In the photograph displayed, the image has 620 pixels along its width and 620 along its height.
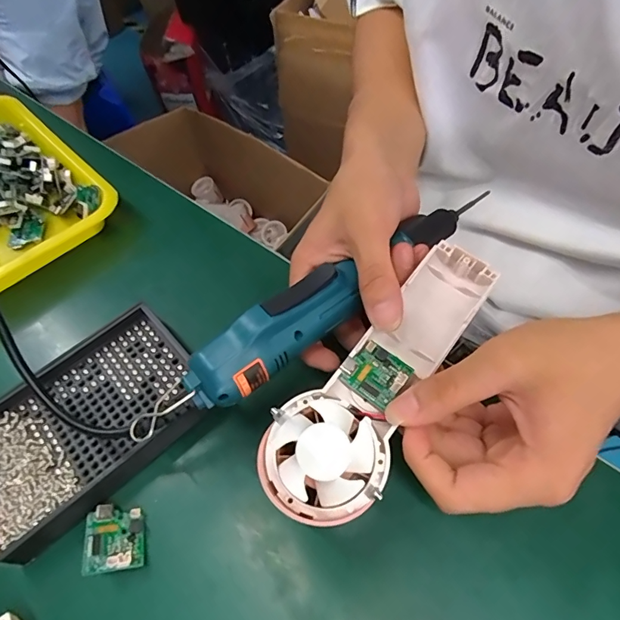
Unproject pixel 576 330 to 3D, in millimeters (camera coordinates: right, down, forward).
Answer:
(129, 10, 206)

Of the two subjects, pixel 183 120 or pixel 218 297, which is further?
pixel 183 120

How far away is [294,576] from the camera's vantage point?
22.5 cm

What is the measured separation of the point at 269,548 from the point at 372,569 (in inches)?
2.20

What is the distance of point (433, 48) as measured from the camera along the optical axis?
283 mm

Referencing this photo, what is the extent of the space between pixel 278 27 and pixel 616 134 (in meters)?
0.905

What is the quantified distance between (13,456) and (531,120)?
387 mm

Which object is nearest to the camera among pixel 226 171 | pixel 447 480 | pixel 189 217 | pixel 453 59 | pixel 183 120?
pixel 447 480

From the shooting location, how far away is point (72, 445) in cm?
25.3

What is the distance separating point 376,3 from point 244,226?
2.272 feet

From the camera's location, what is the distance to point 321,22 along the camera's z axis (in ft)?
3.003

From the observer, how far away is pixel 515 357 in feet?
0.645

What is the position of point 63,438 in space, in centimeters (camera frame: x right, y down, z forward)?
(-14.9, 7.7, 25.5)

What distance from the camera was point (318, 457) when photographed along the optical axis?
0.668 ft

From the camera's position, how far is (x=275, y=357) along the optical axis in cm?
23.3

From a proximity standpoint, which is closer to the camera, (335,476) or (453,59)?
(335,476)

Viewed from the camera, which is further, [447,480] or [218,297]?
[218,297]

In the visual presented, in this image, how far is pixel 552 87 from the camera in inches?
9.95

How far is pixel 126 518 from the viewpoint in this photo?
0.773ft

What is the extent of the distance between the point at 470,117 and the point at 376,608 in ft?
1.054

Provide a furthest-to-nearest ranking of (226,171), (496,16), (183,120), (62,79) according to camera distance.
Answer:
(226,171)
(183,120)
(62,79)
(496,16)

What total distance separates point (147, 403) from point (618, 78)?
1.044 feet

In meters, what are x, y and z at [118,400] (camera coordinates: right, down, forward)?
(-0.120, 0.057, 0.267)
